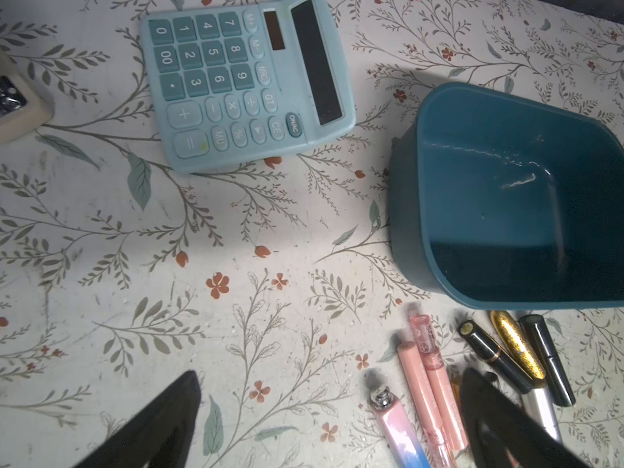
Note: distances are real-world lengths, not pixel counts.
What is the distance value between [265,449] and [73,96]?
0.275 meters

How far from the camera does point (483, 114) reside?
225mm

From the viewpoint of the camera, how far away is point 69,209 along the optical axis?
188mm

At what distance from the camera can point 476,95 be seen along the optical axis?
8.09 inches

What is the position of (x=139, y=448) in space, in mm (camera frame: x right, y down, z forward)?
(-43, 50, 69)

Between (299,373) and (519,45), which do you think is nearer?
(299,373)

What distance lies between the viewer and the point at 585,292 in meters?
0.230

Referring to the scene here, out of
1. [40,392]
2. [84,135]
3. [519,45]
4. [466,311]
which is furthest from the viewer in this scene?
[519,45]

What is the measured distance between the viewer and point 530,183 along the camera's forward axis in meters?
0.283

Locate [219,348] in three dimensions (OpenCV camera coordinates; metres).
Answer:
(-0.066, 0.077, 0.195)

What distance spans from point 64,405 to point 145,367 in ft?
0.148

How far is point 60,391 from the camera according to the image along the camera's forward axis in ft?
0.564

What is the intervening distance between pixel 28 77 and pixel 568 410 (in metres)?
0.540

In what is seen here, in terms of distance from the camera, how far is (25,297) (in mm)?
175

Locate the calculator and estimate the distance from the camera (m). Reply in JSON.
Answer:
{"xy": [244, 80], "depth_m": 0.205}

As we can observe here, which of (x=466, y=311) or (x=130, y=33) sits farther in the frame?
(x=466, y=311)

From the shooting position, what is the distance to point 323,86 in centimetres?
20.7

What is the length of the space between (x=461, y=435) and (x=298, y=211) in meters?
0.222
